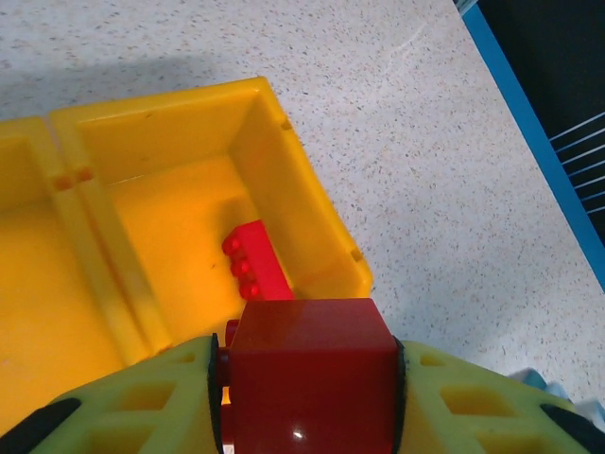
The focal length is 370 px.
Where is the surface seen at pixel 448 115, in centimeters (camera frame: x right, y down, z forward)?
(16.6, -12.6, 41.7)

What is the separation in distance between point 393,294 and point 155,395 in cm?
26.4

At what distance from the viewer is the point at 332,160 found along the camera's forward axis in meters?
0.327

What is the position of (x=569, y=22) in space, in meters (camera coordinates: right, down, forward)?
(0.336, -0.257, 0.459)

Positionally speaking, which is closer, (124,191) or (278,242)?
(124,191)

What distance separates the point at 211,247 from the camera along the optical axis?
25.6cm

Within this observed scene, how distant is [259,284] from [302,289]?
0.048m

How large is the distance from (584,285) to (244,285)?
0.415 metres

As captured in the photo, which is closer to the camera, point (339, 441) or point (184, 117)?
point (339, 441)

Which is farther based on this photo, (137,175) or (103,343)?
(137,175)

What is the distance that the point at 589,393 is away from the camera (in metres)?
0.376

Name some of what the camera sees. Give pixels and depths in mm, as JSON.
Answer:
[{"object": "dark red lego", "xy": [311, 355], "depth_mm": 78}]

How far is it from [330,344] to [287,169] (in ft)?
0.518

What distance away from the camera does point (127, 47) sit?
10.90 inches

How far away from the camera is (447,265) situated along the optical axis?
0.348 m

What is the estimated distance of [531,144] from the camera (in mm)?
488

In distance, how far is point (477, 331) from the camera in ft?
1.111

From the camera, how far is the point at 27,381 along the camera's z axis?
19.3 centimetres
